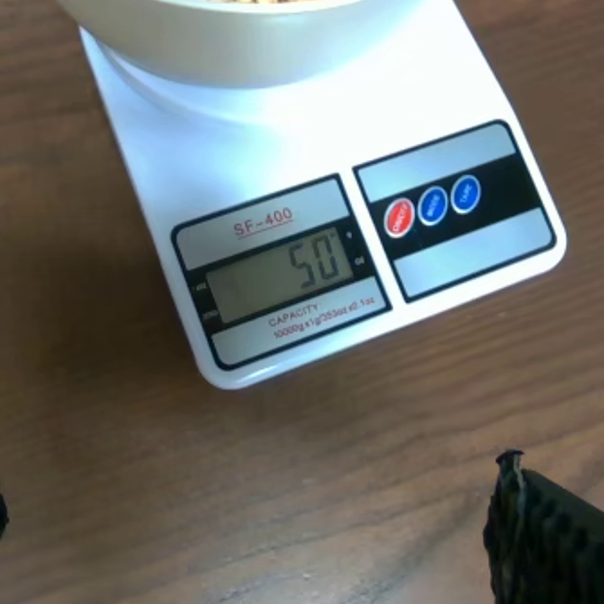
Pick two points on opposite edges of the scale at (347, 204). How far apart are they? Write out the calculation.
Actual span ≈ 14.9 cm
Edges: (146, 216), (498, 86)
Span in the image = √((498 - 146)² + (216 - 86)²) = 375 px
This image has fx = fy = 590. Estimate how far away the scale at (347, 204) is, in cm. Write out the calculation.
Depth = focal length · actual span / span in the image = 590 · 14.9 / 375 = 23.4 cm
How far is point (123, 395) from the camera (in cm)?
21.7
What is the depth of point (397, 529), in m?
0.211
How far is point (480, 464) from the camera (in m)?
0.218
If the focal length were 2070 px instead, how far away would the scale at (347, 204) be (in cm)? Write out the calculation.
Depth = focal length · actual span / span in the image = 2070 · 14.9 / 375 = 82.2 cm
